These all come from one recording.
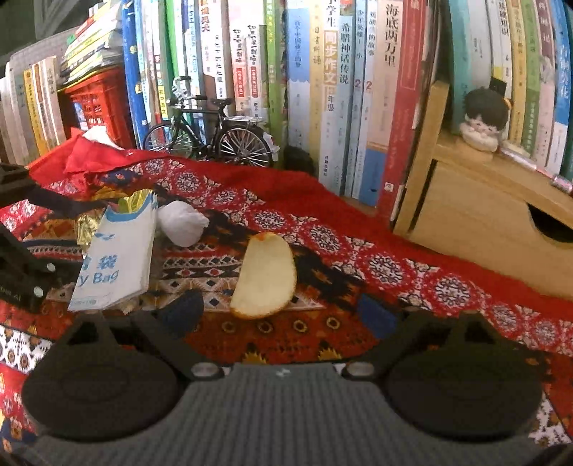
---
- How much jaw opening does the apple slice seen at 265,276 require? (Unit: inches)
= 1.5
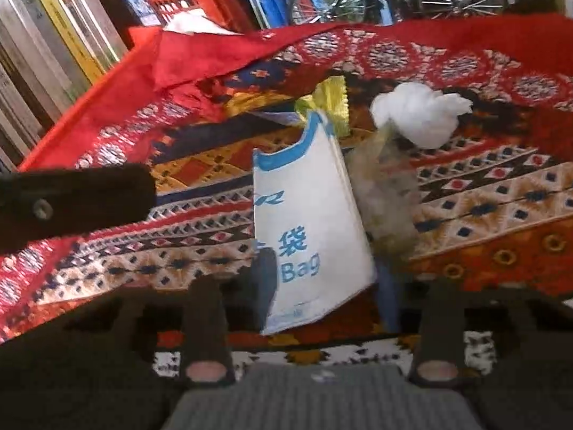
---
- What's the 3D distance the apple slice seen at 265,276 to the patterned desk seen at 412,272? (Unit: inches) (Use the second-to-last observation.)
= 4.2
